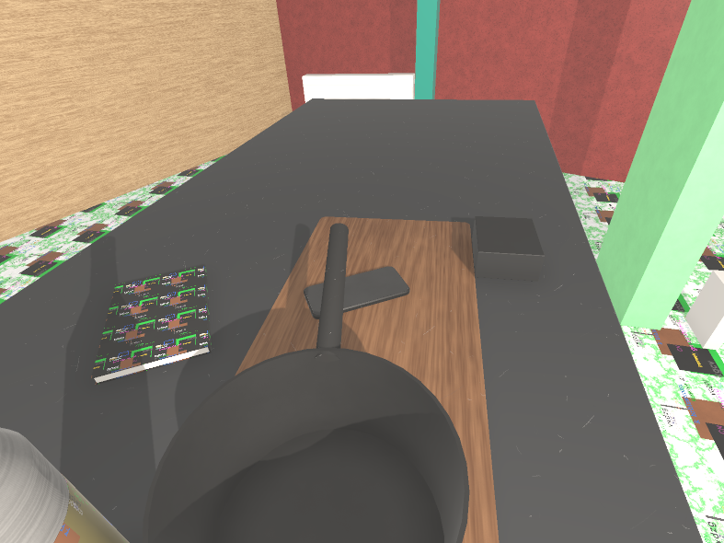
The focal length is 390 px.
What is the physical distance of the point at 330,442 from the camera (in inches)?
15.00

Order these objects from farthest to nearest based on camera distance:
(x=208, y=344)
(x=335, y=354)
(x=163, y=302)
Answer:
1. (x=163, y=302)
2. (x=208, y=344)
3. (x=335, y=354)

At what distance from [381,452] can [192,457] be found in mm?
168

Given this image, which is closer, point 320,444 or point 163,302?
point 320,444

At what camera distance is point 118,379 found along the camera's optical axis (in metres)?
0.47

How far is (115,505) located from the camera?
0.35 metres

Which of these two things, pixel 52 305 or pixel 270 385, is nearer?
pixel 270 385

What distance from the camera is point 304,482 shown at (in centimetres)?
35.1

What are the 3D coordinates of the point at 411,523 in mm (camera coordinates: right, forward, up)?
(41, 320, -207)

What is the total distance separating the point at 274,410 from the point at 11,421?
0.31 meters

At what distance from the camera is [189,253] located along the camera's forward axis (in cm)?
69.0

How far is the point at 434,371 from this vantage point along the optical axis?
45.0 cm

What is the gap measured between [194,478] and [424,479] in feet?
0.63

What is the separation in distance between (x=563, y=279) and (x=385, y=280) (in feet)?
0.86

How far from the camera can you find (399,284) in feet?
1.87

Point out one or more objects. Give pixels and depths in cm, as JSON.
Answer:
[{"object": "phone", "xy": [362, 290], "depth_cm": 56.5}, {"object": "book", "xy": [155, 324], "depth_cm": 52.4}]

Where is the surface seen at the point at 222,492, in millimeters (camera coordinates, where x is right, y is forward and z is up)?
(-119, 331, -188)

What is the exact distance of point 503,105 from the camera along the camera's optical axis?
1.41 meters
